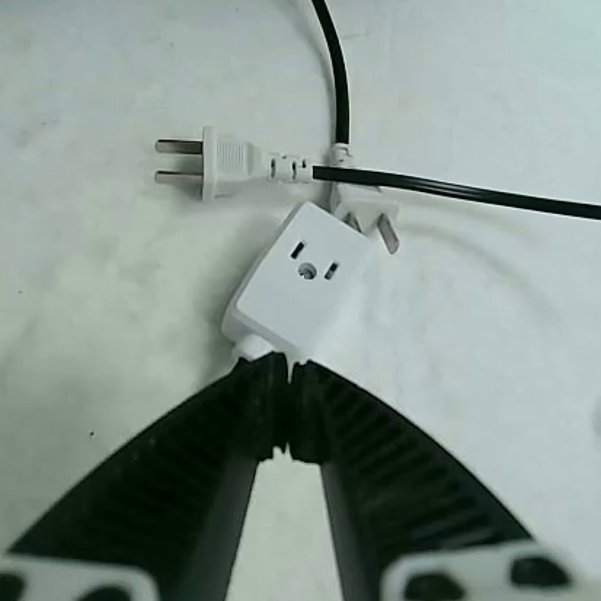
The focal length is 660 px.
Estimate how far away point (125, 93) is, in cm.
25.7
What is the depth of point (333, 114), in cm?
28.2
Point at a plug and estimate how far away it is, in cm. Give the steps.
Location: (284, 307)
Edges: (255, 265), (333, 317)
Apparent span = √((333 - 255)² + (317 - 265)²) = 94 px
Real span ≈ 3.1 cm
Depth = focal length · real span / apparent span = 660 · 3.1 / 94 = 21.8 cm
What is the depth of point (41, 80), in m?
0.249
